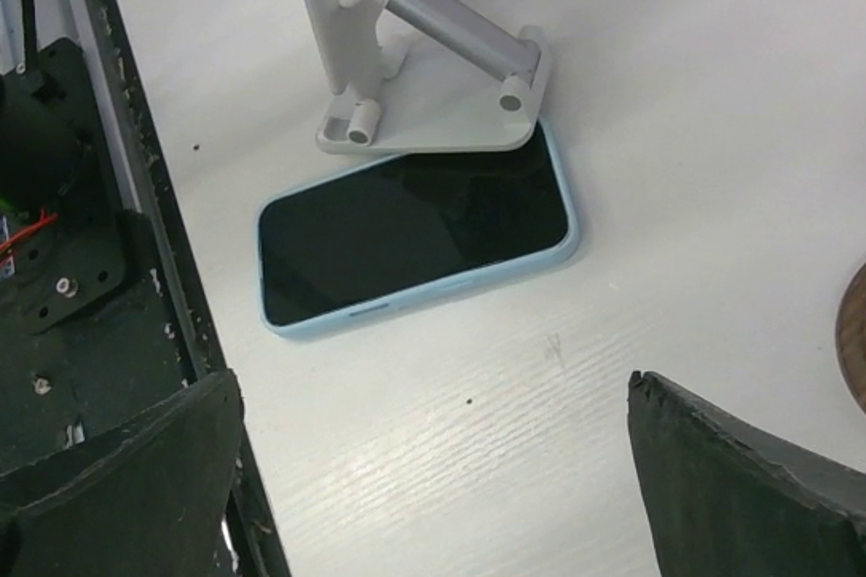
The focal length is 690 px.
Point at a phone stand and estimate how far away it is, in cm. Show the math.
Pixel: (440, 94)
Opposite edges: (316, 39), (541, 34)
Size in pixels = √((541 − 316)² + (39 − 34)²) = 225 px
Physical size ≈ 9.9 cm
Distance = focal length × physical size / size in pixels = 690 × 9.9 / 225 = 30.4 cm
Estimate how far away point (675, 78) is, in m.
0.307
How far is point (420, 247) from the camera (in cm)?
30.9
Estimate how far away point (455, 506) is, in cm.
27.7
